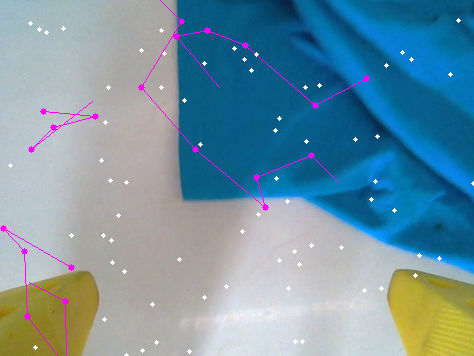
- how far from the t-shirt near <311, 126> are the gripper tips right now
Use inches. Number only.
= 7
